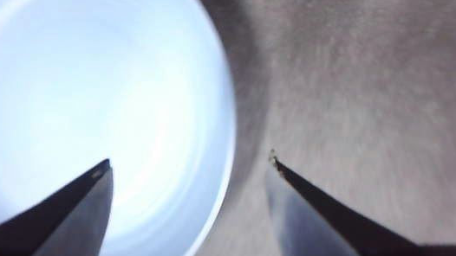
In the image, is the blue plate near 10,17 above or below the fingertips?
Above
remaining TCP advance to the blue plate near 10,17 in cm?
~12.5 cm
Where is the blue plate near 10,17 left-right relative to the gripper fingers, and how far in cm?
10.5 cm to the left
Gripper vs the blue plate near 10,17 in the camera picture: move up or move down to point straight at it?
Up
